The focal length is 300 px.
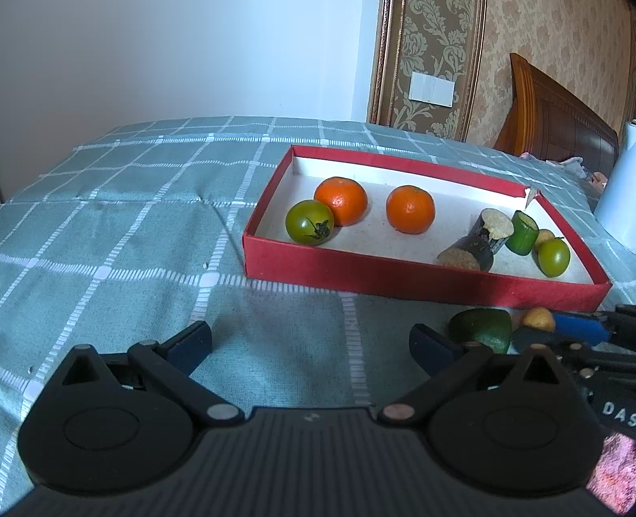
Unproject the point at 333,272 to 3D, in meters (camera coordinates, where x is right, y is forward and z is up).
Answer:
(0.010, 0.183, -0.009)

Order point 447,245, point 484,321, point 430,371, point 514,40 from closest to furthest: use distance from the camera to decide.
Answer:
point 430,371 → point 484,321 → point 447,245 → point 514,40

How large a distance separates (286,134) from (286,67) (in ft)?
1.341

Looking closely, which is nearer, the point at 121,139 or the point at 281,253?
the point at 281,253

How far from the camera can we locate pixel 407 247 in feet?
0.787

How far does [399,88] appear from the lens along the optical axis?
2.468ft

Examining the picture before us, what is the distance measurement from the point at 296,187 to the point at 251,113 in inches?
23.79

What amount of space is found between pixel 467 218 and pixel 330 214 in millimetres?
170

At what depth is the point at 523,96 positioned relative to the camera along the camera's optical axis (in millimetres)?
820

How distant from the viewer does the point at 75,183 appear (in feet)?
0.961

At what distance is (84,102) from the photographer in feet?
1.891

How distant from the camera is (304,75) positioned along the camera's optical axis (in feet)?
2.447

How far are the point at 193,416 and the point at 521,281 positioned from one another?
0.654 feet

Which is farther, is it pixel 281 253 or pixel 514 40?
pixel 514 40

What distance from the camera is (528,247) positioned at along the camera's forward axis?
0.244 m

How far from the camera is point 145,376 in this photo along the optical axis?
7.6 cm

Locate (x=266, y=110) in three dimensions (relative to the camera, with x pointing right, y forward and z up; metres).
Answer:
(-0.148, 0.782, 0.427)

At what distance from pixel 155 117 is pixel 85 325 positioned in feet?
2.550

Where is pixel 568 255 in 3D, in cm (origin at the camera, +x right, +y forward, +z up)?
(23.5, 20.8, 0.1)

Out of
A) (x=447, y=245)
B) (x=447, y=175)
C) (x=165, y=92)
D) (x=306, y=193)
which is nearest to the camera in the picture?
(x=447, y=245)

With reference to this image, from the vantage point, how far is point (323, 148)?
32.2 centimetres

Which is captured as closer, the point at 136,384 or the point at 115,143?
the point at 136,384
